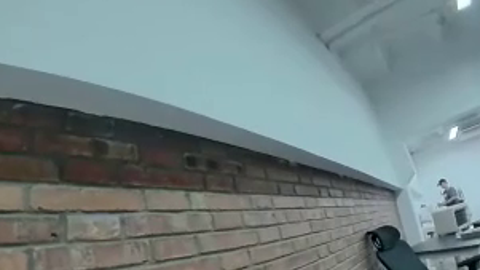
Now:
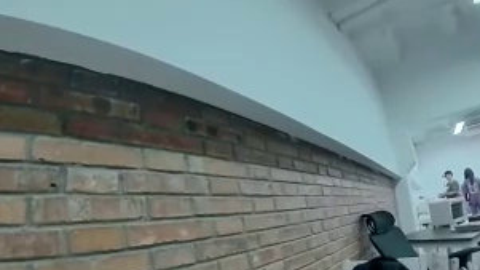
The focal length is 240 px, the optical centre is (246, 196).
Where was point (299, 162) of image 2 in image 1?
[300, 186]
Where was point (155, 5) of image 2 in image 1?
[147, 43]
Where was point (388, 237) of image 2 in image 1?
[395, 252]
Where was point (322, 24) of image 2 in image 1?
[312, 46]
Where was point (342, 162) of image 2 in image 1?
[342, 181]
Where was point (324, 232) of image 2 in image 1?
[331, 255]
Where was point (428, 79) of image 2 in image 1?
[418, 88]
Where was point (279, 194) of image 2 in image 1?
[283, 221]
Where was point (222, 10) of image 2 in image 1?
[214, 42]
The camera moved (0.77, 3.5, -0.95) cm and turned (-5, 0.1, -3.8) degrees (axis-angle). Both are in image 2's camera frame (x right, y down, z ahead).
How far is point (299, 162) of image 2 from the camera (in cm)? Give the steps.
In image 1: (300, 186)
Lens distortion: small
With the camera's turn undone = (300, 186) rotated by (5, -0.1, 3.8) degrees = (301, 169)
Shift in y = 169 - 162 = 7 px, too small to triangulate
Estimated depth ≈ 106.6 cm
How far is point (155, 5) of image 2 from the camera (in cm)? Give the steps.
In image 1: (147, 43)
Lens distortion: too large to triangulate
Estimated depth ≈ 45.0 cm
